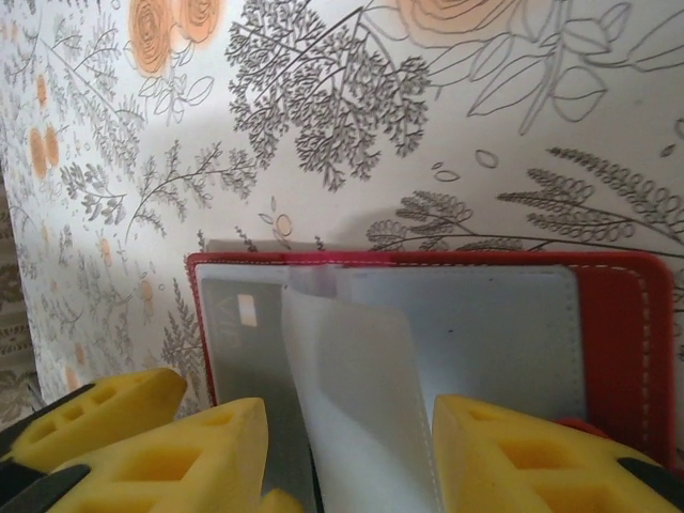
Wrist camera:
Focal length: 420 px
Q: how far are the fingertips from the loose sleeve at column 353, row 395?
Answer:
0.6 centimeters.
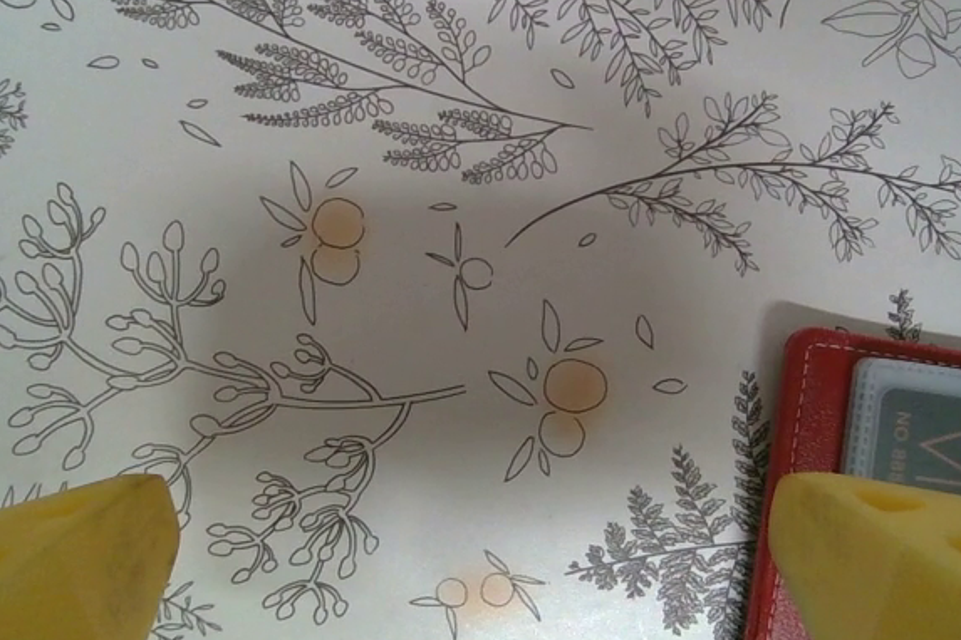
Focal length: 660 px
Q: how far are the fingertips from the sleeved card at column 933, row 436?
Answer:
9.1 centimeters.
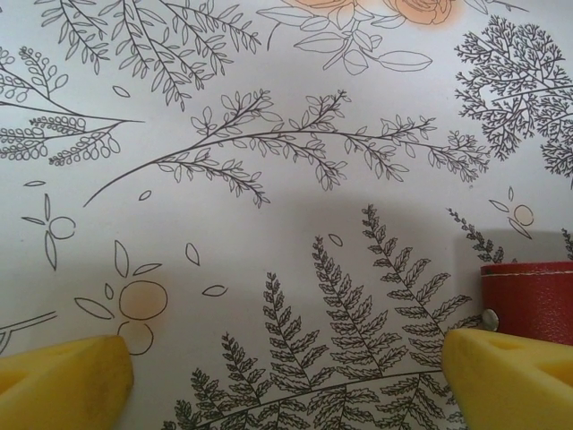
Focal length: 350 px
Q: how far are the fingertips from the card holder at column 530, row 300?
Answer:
6.4 centimeters.
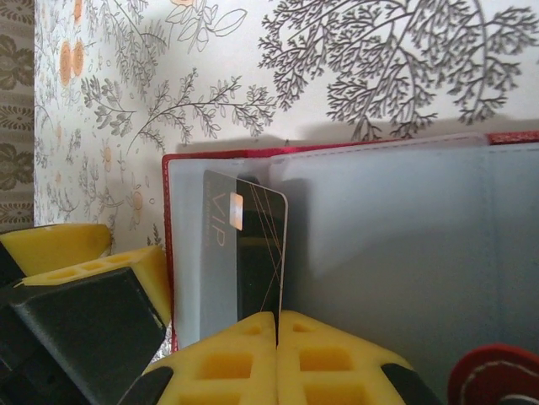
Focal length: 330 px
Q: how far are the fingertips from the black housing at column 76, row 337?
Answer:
7.9 centimeters.
